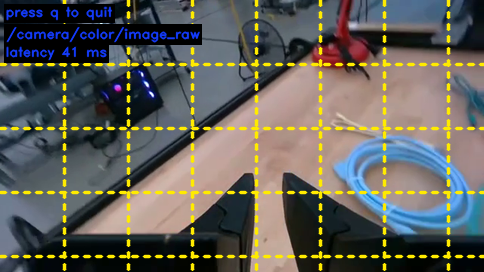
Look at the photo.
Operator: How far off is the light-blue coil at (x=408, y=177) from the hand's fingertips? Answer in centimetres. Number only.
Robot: 32.7
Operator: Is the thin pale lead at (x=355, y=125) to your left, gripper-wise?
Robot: No
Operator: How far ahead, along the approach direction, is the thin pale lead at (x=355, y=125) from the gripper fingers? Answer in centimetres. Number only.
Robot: 33.6
